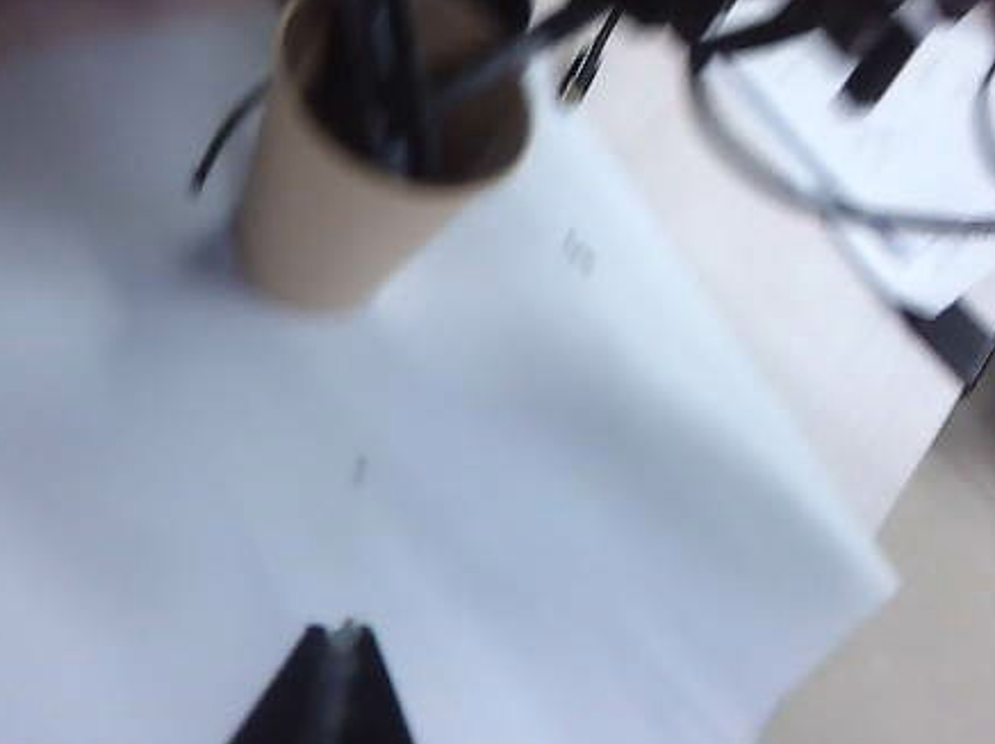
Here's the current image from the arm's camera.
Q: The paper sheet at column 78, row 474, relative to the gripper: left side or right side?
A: left
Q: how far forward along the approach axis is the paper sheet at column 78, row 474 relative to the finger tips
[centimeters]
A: about 15.4 centimeters
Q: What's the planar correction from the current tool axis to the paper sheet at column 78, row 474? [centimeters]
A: 9.3 centimeters to the left; 11.3 centimeters down
